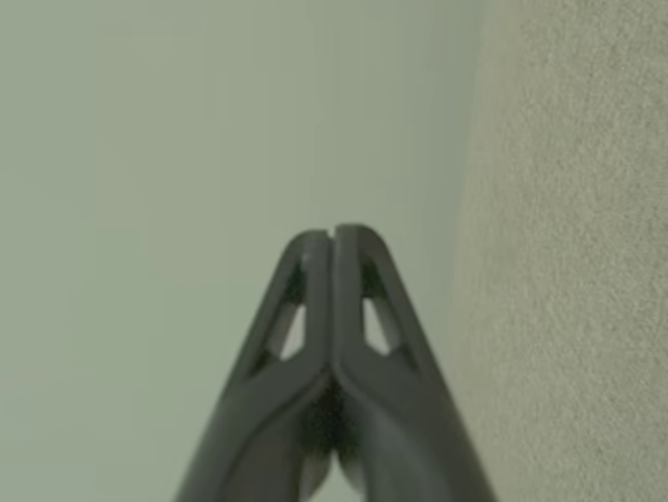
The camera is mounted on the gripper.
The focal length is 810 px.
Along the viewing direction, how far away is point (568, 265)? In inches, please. Close to 11.8 in.
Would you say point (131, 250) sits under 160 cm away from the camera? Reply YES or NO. YES
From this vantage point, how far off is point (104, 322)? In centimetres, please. I'd estimate 89.4 cm.
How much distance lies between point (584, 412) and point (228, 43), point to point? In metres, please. Approximately 0.513 m.
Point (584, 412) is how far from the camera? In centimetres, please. 29.9 cm from the camera.
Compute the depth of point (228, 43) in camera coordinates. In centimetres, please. 71.2 cm, roughly.
